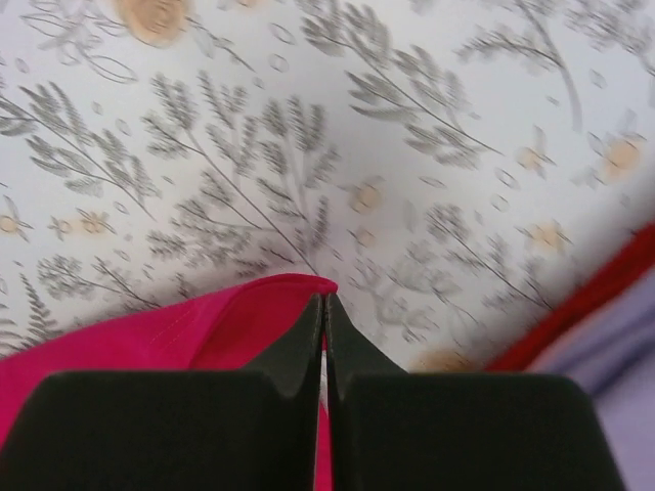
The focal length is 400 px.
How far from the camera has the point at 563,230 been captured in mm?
189

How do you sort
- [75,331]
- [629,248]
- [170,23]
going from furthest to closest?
[75,331]
[629,248]
[170,23]

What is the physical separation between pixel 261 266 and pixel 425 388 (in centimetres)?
16.8

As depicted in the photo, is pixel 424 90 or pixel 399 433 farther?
pixel 424 90

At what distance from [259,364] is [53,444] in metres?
0.053

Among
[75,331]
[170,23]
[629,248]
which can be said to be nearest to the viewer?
[170,23]

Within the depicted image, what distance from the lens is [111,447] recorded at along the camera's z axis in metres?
0.030

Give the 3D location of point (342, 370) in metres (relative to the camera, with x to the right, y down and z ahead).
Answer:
(0.003, 0.024, 0.079)

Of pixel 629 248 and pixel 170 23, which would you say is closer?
pixel 170 23

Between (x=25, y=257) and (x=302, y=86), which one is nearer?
(x=302, y=86)

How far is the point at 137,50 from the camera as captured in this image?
16.8cm

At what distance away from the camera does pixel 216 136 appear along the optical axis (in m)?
0.178

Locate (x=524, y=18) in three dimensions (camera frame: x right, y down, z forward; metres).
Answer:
(0.081, -0.095, 0.163)

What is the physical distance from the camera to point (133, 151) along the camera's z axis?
18.1cm

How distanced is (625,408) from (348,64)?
0.544 ft

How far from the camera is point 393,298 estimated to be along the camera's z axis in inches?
7.87

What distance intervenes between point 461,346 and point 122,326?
176 mm

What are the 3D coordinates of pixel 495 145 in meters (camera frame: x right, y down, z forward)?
(0.075, -0.046, 0.178)

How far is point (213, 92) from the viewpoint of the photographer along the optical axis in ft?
0.568

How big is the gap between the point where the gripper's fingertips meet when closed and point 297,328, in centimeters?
4.3

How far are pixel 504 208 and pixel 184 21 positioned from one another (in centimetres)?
16.1

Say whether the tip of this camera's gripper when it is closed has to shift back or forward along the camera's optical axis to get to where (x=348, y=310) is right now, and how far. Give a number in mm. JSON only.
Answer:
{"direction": "forward", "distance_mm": 53}

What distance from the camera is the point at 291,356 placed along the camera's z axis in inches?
3.44

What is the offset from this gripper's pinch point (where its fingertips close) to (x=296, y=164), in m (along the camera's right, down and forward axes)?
(-0.013, -0.058, 0.032)

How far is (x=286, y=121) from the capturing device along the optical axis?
176 millimetres

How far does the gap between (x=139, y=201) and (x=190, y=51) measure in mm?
71

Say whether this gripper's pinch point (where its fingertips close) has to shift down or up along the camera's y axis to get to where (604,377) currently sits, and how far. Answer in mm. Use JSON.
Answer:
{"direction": "down", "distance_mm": 28}
